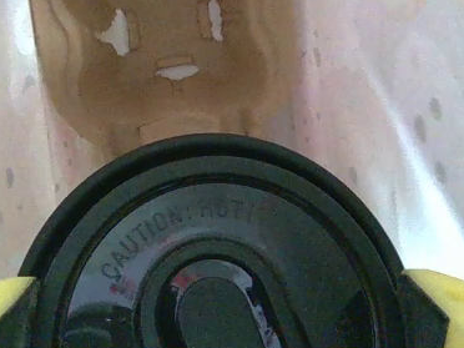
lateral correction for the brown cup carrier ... left
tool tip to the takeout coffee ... 8 mm
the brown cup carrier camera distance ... 247 mm
